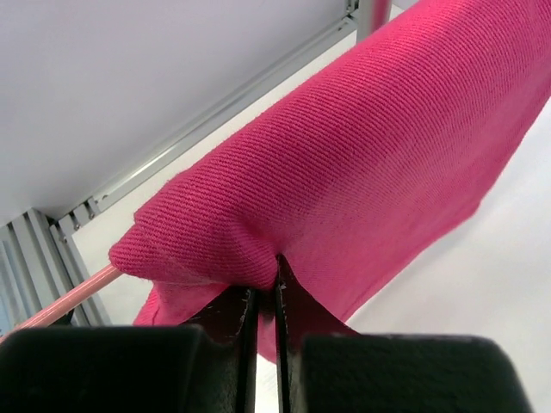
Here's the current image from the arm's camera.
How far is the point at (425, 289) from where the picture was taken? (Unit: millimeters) About 408 mm
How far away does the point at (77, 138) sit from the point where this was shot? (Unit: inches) About 21.0 in
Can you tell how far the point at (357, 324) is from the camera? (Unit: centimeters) About 40.4 cm
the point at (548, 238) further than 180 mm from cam Yes
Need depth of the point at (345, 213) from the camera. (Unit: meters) About 0.135 m
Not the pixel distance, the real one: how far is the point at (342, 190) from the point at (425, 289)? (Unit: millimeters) About 343 mm
